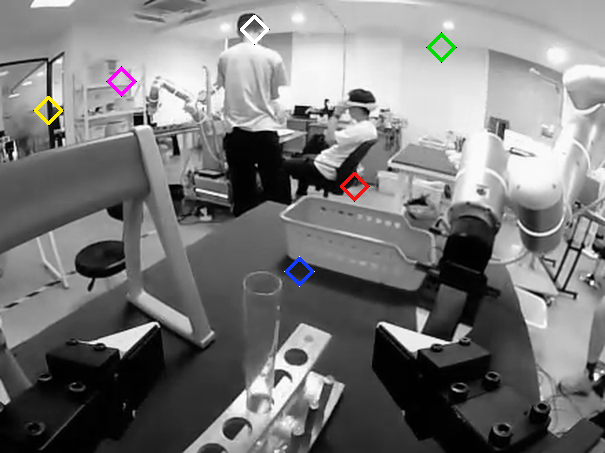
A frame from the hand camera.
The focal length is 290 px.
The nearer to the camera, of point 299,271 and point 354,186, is point 299,271.
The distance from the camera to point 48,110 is 359 cm.
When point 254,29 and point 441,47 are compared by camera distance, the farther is point 441,47.
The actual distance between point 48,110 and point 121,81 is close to 180 cm.
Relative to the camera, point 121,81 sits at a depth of 365 cm.
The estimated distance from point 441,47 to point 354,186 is 308 cm.
